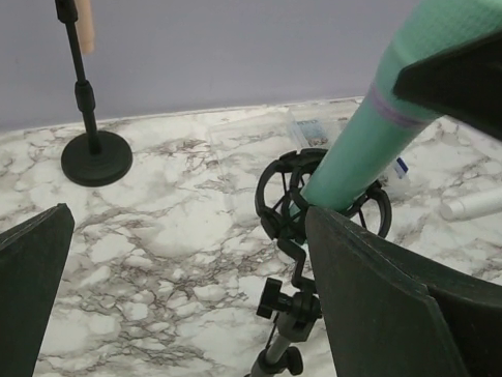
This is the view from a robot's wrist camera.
> Left or right in the image: which way should the marble at x=172, y=258 be moved to line up with the gripper?
right
> Which way do we move the green microphone at x=478, y=1 to line it up with the gripper, right or left in the photo?
left
> With respect to the picture, does the green microphone at x=478, y=1 head down or up to reach the marble at x=172, y=258?
down
> To reach where the marble at x=172, y=258 sits, must the green microphone at x=478, y=1 move closer to the camera or farther from the camera?
farther
